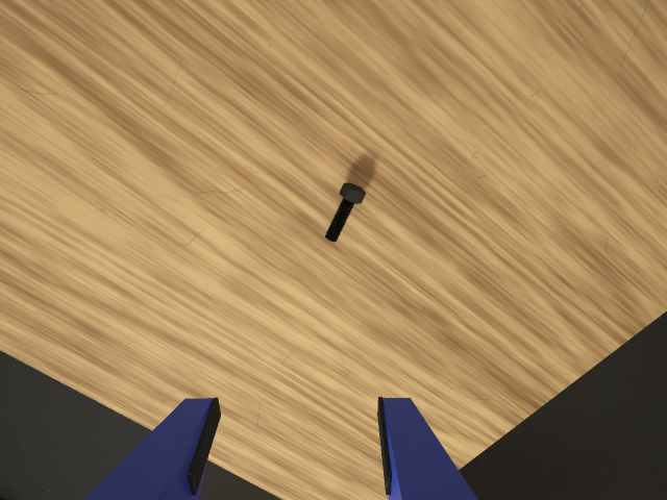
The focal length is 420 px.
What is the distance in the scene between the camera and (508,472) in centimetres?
147.1

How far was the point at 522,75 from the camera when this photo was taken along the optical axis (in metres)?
0.222

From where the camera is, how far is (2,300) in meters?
0.281

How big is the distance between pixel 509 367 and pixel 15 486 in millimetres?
1935

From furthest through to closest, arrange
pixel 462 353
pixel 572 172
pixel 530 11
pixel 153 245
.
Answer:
1. pixel 462 353
2. pixel 153 245
3. pixel 572 172
4. pixel 530 11

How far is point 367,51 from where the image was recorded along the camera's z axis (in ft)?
0.717

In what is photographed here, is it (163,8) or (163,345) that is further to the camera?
(163,345)

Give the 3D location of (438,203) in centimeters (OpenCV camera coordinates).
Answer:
(6.2, -2.8, 25.1)

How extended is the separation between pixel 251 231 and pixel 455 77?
0.145m

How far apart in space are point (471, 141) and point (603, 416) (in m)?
1.503

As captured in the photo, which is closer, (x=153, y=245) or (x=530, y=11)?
(x=530, y=11)

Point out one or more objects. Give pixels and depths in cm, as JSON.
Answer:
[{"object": "bolt", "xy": [344, 208], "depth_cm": 24.4}]

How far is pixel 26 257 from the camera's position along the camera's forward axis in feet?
0.881

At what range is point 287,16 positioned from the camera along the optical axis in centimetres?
21.3

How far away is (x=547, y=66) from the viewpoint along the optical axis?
0.723ft

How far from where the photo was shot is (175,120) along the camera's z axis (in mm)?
234

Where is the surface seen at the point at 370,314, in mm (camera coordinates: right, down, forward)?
(25, 43, 282)

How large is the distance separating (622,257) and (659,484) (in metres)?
1.763
